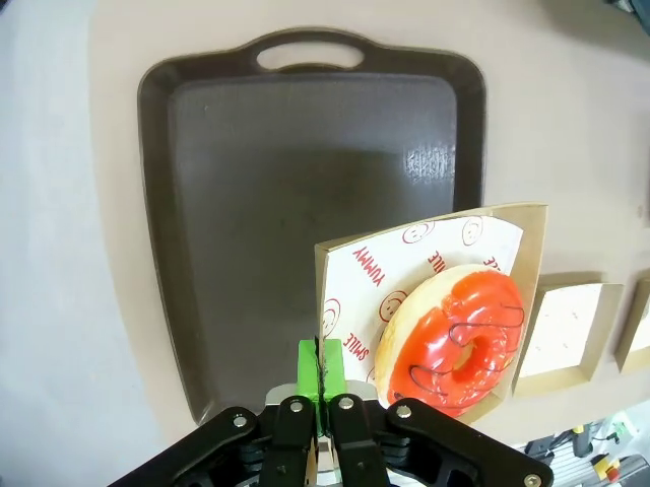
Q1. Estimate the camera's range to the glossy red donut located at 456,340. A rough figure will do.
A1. 6 inches.

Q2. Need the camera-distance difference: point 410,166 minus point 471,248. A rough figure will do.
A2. 6 inches.

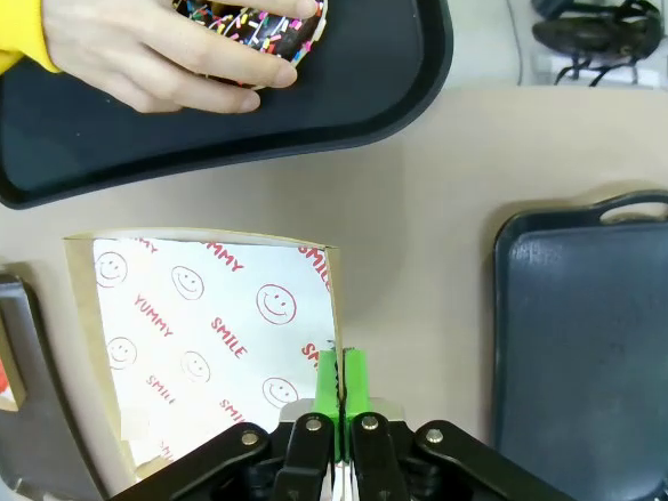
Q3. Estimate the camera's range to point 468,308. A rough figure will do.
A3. 13 inches.

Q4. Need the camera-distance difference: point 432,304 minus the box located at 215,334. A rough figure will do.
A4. 7 inches.

